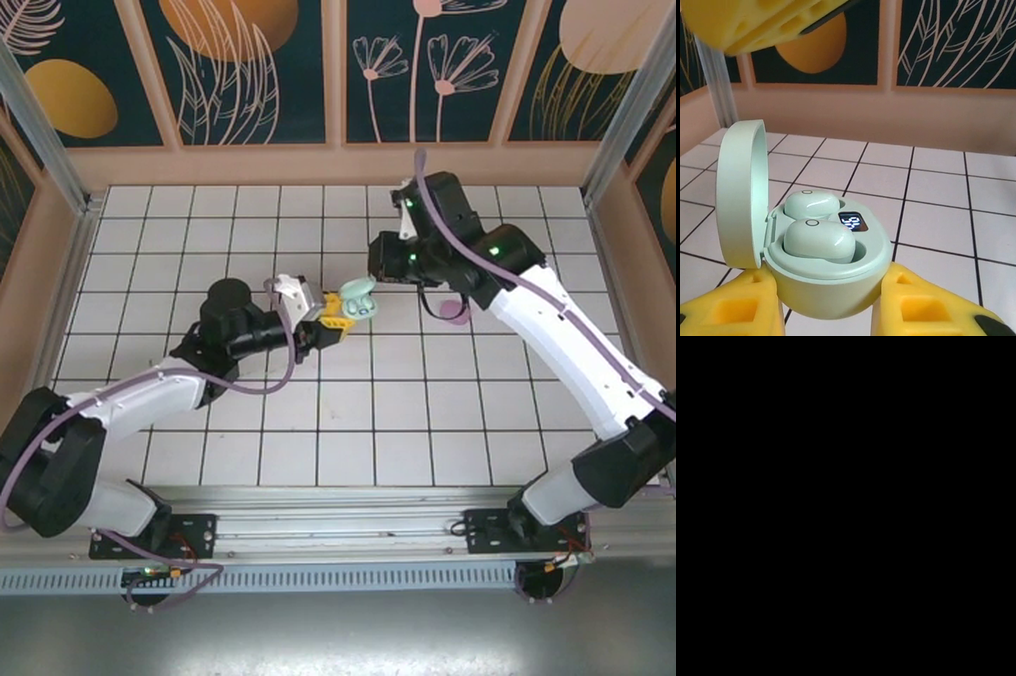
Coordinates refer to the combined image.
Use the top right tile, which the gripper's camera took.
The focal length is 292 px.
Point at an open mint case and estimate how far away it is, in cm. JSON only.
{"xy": [743, 192], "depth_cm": 6.6}
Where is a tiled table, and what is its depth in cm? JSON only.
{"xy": [940, 221], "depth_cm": 43.0}
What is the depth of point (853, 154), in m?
0.61
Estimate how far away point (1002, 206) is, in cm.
44.8
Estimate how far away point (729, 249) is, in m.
0.07
